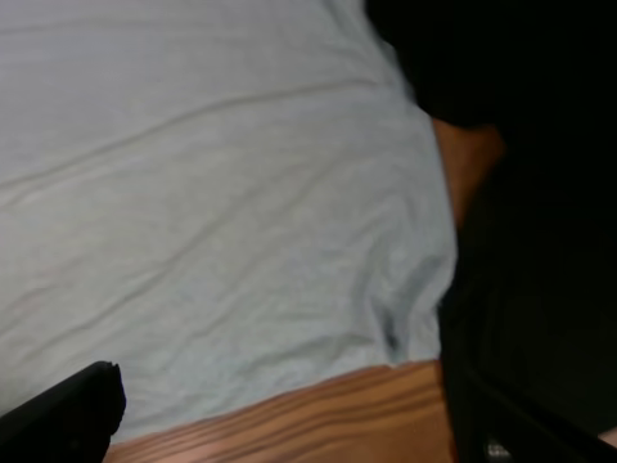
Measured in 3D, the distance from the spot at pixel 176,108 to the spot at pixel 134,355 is 9.0 inches.
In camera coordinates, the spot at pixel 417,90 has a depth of 13.8 inches.
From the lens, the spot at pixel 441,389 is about 14.8 inches away.
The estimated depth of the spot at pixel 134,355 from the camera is 14.8 inches.
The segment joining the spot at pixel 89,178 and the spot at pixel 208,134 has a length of 4.6 inches.
